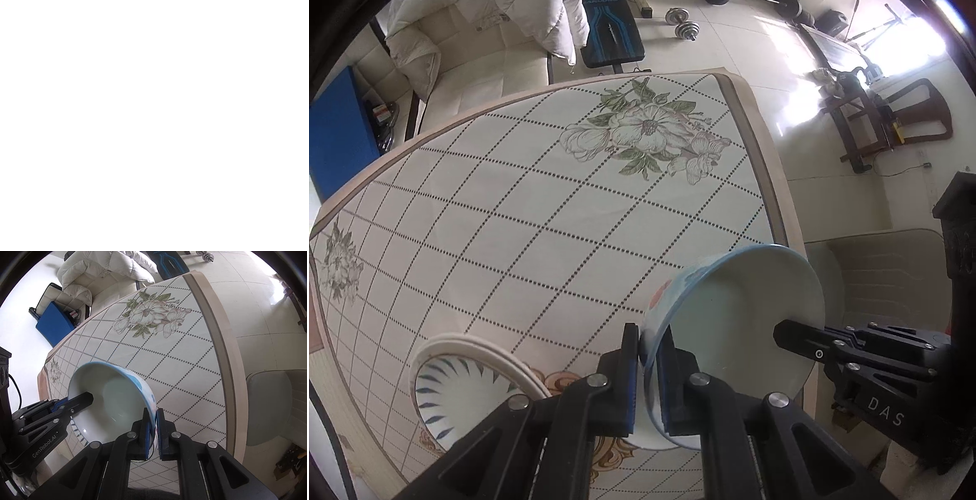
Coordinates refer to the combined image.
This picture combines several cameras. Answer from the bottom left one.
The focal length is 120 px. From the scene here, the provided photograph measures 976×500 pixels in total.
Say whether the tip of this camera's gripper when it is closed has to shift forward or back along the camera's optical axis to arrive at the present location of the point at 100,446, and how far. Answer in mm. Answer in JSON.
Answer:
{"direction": "back", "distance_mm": 67}

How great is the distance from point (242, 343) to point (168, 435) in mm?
1030

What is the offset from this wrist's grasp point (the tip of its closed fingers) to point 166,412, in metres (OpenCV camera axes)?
(0.031, 0.034, 0.127)

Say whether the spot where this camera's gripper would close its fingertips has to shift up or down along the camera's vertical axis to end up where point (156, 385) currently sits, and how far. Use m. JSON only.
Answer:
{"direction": "up", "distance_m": 0.027}

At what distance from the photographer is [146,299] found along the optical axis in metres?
0.243

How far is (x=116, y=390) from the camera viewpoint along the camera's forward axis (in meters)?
0.160

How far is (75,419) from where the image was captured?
12.8cm

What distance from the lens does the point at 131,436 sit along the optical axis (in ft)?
0.247

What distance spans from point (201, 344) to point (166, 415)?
0.168 metres

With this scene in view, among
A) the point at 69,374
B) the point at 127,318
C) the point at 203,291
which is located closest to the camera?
the point at 203,291

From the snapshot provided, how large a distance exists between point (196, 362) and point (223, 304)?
3.162ft

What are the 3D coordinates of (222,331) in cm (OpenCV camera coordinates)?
(14.0, -10.0, 19.4)

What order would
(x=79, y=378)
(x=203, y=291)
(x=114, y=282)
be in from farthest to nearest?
(x=114, y=282)
(x=203, y=291)
(x=79, y=378)

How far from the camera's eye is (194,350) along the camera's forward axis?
0.726 feet

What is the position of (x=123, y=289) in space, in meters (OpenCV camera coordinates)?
(-0.193, -0.605, 0.594)

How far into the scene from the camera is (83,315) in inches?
29.65

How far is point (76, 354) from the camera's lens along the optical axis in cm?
35.8

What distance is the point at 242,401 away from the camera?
0.629 ft

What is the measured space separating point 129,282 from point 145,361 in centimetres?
69.0

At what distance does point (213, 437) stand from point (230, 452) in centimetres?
7.8

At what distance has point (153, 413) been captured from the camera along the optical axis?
0.331ft

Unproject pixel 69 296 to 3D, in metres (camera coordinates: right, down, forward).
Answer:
(-0.673, -0.686, 0.588)

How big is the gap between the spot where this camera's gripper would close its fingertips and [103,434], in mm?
82

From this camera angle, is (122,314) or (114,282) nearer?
(122,314)

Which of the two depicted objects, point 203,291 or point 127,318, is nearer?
point 203,291

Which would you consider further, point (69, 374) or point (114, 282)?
point (114, 282)

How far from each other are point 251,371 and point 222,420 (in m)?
0.841
